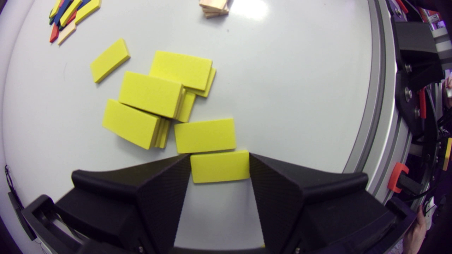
Distance of the yellow wooden domino brick located at <206, 136> from the lens? Tell me briefly.

Estimated at 10.9 centimeters.

how wide would u say the yellow wooden domino brick located at <206, 136> is
Answer in a sentence.

It measures about 2.1 centimeters.

The yellow wooden domino brick located at <206, 136> — how long is it? Tell me briefly.

4.1 centimeters end to end.

